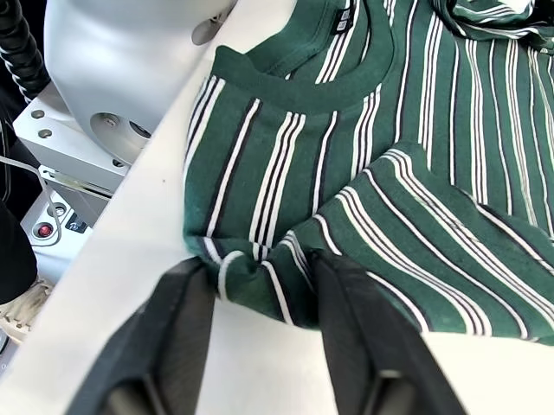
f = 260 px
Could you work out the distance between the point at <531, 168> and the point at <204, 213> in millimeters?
about 212 mm

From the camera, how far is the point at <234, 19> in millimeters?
about 168 mm

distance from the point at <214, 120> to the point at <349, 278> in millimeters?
about 100 mm

